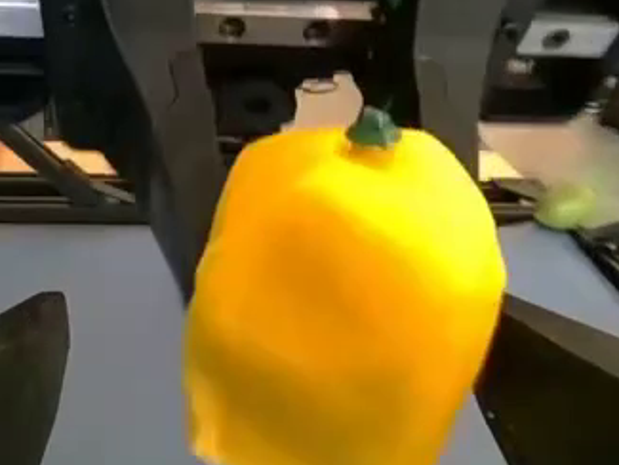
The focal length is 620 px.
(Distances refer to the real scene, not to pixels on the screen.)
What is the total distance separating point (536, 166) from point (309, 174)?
10.657 ft

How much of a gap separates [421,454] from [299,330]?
23mm

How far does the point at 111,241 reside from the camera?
57.9 cm

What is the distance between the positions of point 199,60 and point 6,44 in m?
0.054

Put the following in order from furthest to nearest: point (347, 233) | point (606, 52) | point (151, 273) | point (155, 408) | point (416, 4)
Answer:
point (151, 273)
point (155, 408)
point (606, 52)
point (416, 4)
point (347, 233)

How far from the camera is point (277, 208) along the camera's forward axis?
7.9 centimetres

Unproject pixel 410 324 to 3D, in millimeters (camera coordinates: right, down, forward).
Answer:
(11, 11, 77)

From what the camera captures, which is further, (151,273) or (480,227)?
(151,273)

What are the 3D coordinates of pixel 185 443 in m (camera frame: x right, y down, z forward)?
(-0.083, 0.140, 0.408)

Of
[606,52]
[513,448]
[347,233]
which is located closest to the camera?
[347,233]

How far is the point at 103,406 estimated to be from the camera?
0.417 meters

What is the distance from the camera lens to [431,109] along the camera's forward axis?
13.1cm

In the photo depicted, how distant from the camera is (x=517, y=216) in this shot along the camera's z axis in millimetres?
726

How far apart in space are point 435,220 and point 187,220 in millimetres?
48

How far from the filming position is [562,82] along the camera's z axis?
0.185m

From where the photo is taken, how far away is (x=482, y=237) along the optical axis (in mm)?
83

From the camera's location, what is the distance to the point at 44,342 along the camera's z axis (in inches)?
3.49

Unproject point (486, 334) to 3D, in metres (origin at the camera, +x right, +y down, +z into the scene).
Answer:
(0.022, 0.013, 0.084)

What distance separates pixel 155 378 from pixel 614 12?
0.375 m

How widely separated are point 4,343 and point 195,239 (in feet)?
0.132

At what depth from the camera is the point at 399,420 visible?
0.080m

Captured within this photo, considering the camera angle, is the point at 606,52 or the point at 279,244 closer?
the point at 279,244

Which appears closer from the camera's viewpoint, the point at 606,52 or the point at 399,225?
the point at 399,225
